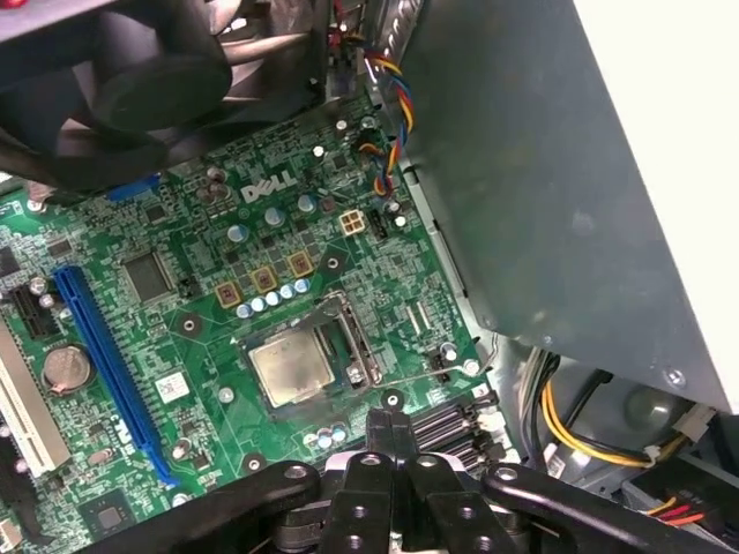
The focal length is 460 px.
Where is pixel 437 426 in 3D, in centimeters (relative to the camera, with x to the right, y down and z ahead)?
(3.5, 7.1, 22.9)

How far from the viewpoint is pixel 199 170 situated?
0.22 m

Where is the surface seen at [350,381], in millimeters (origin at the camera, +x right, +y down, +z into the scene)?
(-8, 48, 228)

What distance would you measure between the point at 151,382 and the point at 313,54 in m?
0.17

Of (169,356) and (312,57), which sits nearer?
(312,57)

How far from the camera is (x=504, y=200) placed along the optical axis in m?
0.15

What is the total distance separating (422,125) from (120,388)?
0.18 meters

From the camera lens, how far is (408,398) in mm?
233

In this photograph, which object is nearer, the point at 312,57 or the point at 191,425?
the point at 312,57

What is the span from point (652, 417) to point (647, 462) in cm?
7.8

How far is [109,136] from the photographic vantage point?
149mm

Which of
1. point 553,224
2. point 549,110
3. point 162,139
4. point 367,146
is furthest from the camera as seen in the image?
point 367,146

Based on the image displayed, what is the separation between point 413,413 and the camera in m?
0.23

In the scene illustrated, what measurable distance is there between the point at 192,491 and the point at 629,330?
0.21 metres

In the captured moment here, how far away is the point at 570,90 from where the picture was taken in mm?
100

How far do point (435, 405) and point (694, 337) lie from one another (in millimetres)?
151

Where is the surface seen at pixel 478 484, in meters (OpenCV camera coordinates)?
(0.026, 0.046, 0.106)

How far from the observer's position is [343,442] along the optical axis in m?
0.23

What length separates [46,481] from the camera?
0.702 feet

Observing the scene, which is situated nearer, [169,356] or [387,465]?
[387,465]

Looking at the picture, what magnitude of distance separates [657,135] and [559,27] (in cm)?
3.1

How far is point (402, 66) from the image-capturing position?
0.631 feet

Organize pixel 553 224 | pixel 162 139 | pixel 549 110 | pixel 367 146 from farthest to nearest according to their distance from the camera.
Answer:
pixel 367 146
pixel 162 139
pixel 553 224
pixel 549 110
